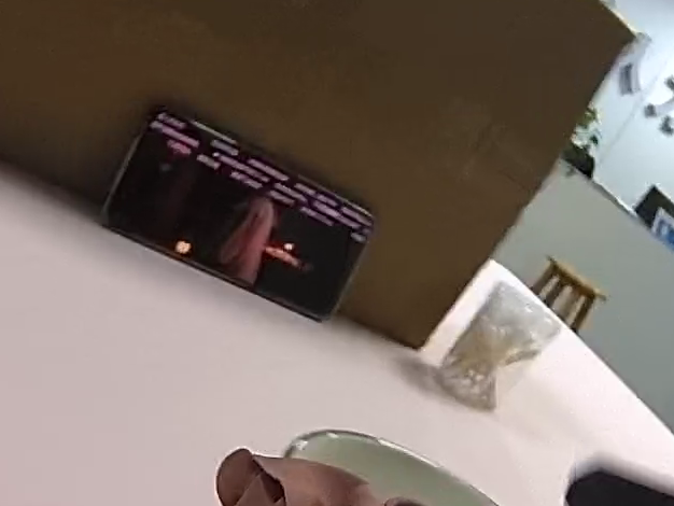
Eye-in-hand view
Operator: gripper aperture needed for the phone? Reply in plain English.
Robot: I'd say 76 millimeters.
